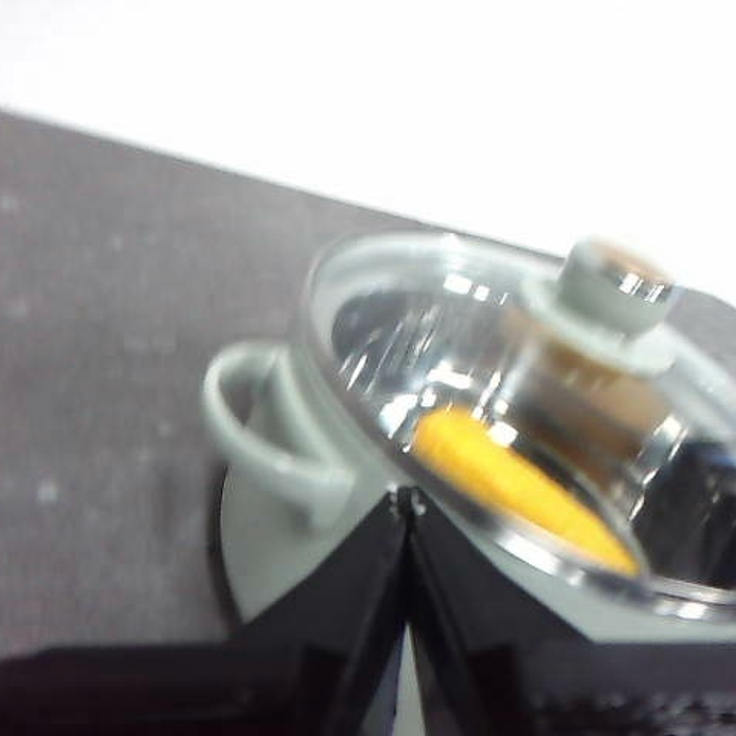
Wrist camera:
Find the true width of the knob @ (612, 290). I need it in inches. For the knob @ (612, 290), the width is 1.7in.
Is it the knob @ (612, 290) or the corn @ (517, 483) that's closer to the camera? Looking at the knob @ (612, 290) and the corn @ (517, 483), the camera sits closer to the knob.
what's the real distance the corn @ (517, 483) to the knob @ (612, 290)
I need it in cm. A straight line from the corn @ (517, 483) to the knob @ (612, 290) would be 10.8cm long.
